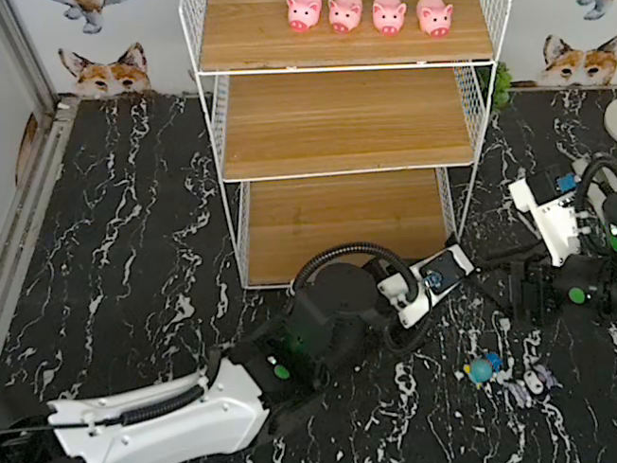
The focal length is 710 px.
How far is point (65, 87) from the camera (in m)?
1.252
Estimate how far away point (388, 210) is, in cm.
107.2
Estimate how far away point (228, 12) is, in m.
0.745
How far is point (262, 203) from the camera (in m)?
1.082
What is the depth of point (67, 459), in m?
0.450
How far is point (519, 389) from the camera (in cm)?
87.8
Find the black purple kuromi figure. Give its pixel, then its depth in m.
(537, 382), 0.879 m
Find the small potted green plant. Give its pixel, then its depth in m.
(504, 74), 1.059 m
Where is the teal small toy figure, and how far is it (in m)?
(480, 371), 0.898 m
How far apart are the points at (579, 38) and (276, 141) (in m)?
0.618
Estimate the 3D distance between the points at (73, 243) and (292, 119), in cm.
42.5
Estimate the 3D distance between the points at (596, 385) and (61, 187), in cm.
84.2
